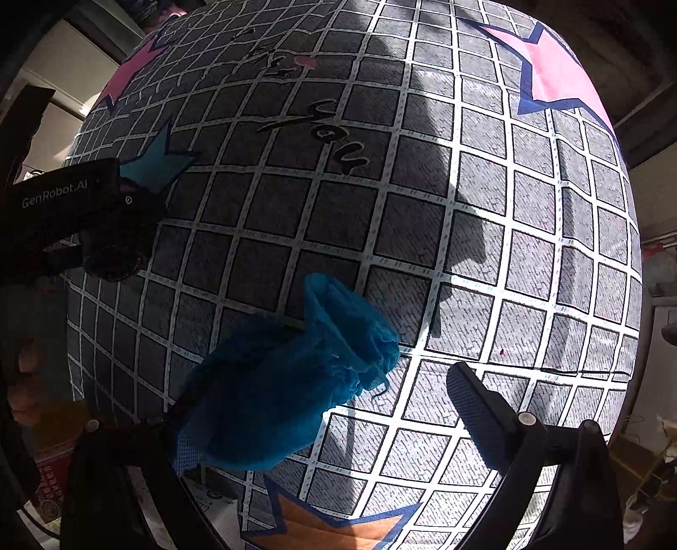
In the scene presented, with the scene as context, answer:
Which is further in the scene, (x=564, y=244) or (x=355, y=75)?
(x=355, y=75)

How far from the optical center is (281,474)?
13.9cm

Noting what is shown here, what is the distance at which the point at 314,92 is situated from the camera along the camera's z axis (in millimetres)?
149

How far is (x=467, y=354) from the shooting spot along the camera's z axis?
0.13 metres

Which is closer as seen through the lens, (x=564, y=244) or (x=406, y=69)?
(x=564, y=244)

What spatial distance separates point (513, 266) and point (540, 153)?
0.09 meters

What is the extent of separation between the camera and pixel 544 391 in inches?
4.55

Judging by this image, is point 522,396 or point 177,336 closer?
point 522,396

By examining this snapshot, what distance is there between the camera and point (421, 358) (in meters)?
0.13

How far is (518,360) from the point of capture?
0.407ft

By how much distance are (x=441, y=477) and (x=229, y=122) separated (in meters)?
0.29

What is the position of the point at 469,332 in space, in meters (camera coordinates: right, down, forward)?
(0.071, 0.024, 0.130)

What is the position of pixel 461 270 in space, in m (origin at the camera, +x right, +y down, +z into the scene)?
(0.066, -0.010, 0.133)

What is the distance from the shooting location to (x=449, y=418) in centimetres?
12.9

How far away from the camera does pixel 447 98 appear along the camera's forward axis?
138 mm

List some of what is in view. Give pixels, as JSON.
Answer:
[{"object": "pink star", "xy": [559, 72]}, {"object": "orange star", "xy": [322, 525]}]

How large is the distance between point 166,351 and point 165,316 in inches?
1.01

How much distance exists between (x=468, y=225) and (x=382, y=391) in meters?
0.10
